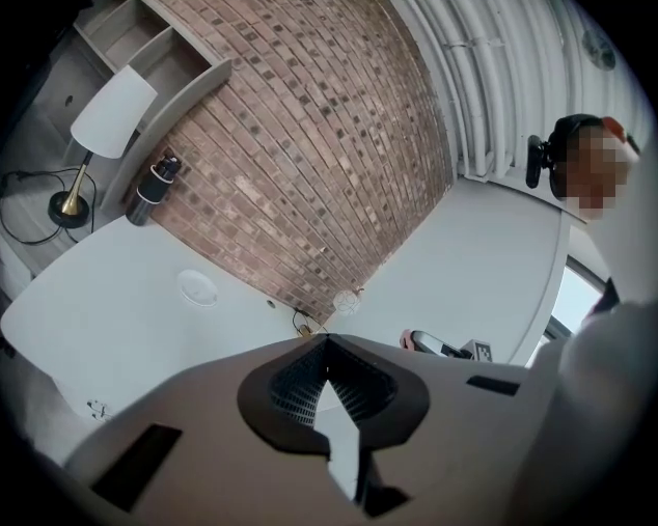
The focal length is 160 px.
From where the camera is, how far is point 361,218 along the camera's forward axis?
87.8 centimetres

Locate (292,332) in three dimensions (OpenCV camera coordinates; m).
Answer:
(-0.182, 0.347, 0.734)

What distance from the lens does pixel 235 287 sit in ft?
2.04

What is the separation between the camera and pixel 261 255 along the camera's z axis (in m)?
0.70

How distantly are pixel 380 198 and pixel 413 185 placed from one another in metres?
0.34

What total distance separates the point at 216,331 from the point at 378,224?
0.98 meters

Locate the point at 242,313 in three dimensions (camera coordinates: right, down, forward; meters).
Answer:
(-0.330, 0.196, 0.540)

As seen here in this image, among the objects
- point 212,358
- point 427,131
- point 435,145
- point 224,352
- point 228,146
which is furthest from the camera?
point 435,145

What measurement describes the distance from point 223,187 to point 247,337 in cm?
55.3

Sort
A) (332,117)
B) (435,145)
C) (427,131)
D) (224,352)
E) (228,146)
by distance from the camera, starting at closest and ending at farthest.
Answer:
(224,352)
(228,146)
(332,117)
(427,131)
(435,145)

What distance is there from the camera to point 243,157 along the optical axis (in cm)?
46.9

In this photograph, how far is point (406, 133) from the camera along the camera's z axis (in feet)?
2.38

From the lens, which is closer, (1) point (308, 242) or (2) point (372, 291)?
(1) point (308, 242)

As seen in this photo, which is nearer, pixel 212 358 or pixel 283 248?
pixel 212 358

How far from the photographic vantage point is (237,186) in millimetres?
510

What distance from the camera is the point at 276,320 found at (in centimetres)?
71.2

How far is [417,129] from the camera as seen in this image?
74.3 centimetres

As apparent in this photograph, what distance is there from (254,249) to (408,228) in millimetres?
1102

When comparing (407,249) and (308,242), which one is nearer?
(308,242)

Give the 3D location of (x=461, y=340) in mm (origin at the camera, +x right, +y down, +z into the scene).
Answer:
(825, 491, 754)

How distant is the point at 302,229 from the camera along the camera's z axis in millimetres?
738

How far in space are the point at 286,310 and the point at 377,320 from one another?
2.044 ft

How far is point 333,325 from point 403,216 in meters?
0.97
